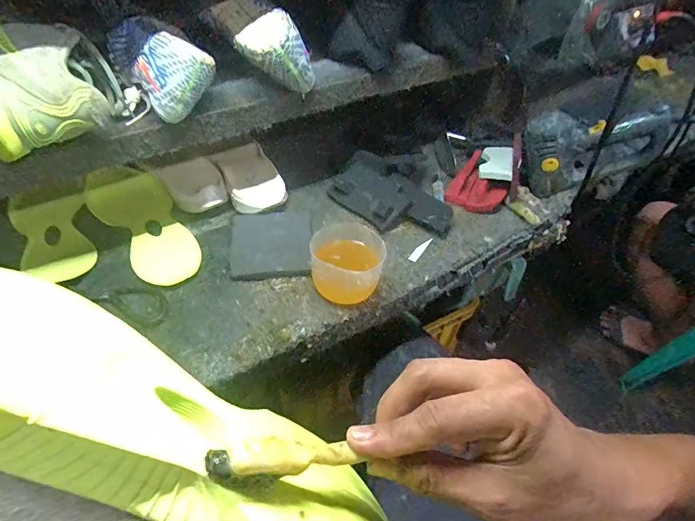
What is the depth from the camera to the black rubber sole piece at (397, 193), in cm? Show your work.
Opposite edges: (348, 164), (446, 235)
Real span parallel to the image plane ≈ 19.3 cm
Span in pixels = √((446 − 348)² + (235 − 164)²) = 121 px
Focal length ≈ 410 px
Depth = focal length × real span / span in pixels = 410 × 19.3 / 121 = 65.4 cm
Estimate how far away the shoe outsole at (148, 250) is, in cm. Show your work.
Opposite edges: (100, 169), (183, 282)
Real span parallel to the image plane ≈ 22.3 cm
Span in pixels = √((183 − 100)² + (282 − 169)²) = 140 px
Depth = focal length × real span / span in pixels = 410 × 22.3 / 140 = 65.3 cm
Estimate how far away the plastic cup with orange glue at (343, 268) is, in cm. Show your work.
Opposite edges: (347, 221), (347, 305)
Real span parallel to the image plane ≈ 11.3 cm
Span in pixels = 305 − 221 = 84 px
Depth = focal length × real span / span in pixels = 410 × 11.3 / 84 = 55.2 cm
